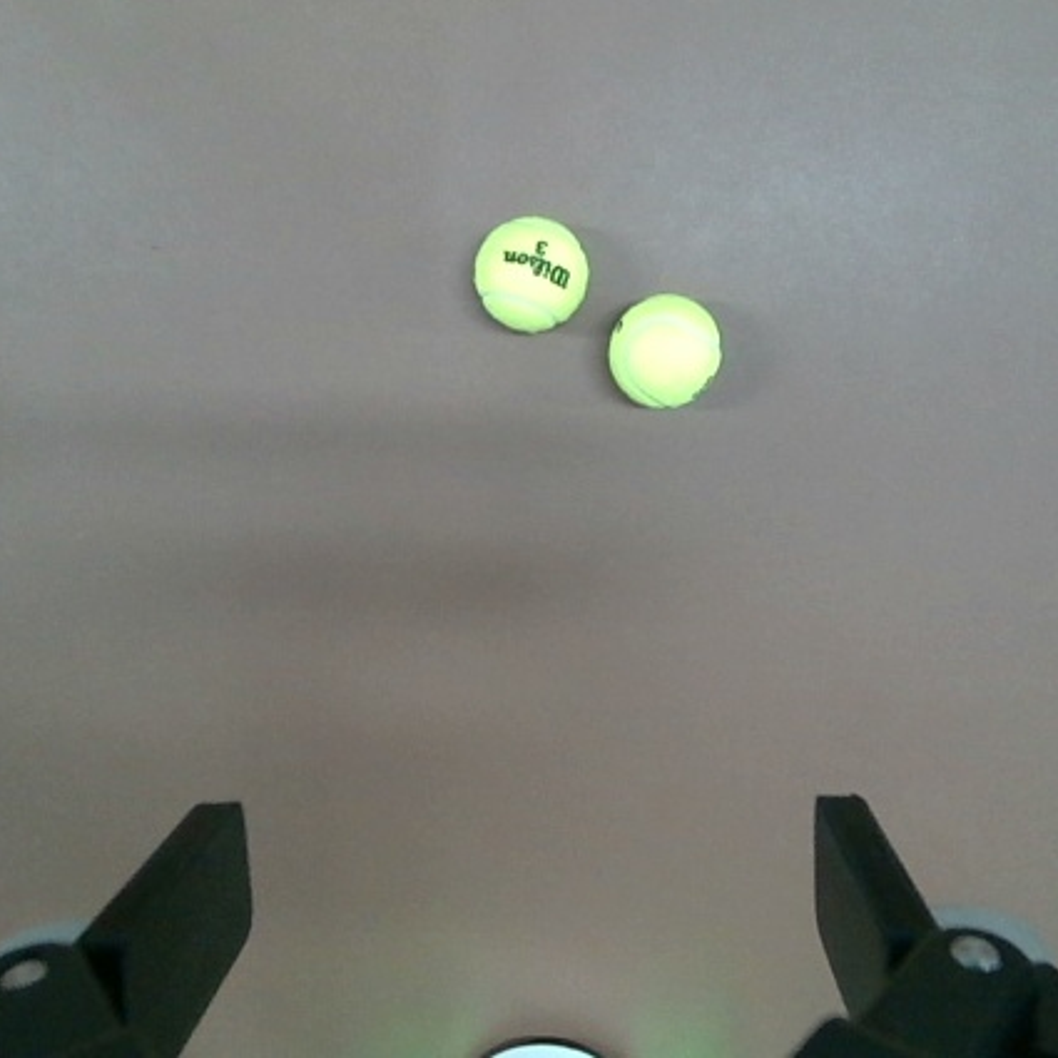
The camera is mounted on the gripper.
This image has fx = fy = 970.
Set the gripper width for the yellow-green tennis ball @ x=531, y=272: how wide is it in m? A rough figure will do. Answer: 0.07
